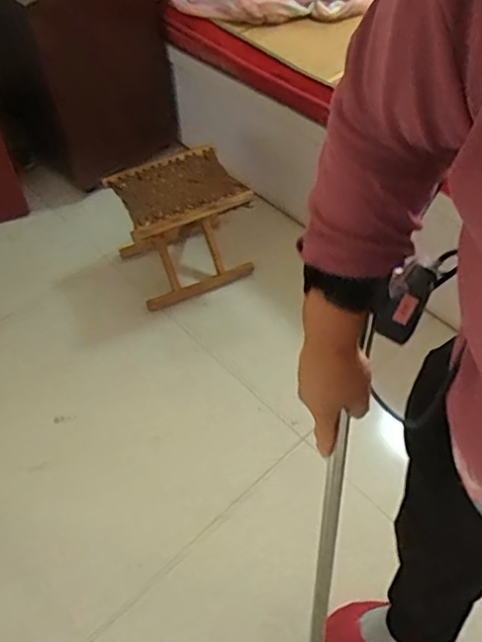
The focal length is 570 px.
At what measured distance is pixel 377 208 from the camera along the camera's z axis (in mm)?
426

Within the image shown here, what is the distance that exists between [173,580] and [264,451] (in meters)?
0.338

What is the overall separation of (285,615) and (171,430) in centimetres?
45.9

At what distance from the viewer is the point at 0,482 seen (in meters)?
1.279

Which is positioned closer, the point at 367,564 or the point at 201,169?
the point at 367,564

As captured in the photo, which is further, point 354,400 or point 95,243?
point 95,243

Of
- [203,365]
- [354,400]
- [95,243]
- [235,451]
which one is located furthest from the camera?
[95,243]

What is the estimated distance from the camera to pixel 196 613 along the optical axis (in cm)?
110.7

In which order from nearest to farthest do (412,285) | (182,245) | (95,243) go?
(412,285), (182,245), (95,243)

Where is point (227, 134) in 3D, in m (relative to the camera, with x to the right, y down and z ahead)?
(-0.037, -0.501, 1.496)

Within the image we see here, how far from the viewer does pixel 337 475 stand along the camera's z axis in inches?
25.34

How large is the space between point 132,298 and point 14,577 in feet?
2.699

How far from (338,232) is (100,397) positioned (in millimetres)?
1086

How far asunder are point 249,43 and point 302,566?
49.72 inches

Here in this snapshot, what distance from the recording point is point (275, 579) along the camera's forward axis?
115.1cm

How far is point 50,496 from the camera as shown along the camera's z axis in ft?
4.170

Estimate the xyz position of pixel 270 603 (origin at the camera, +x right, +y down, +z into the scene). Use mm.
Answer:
(56, 544, 1133)

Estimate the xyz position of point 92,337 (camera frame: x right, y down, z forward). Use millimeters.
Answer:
(-448, 50, 1699)

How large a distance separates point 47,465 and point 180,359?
1.337 ft

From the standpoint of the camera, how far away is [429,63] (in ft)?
0.879

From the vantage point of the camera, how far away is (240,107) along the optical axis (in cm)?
146.3

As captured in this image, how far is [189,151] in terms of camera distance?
1.503 metres

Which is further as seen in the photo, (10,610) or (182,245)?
(182,245)
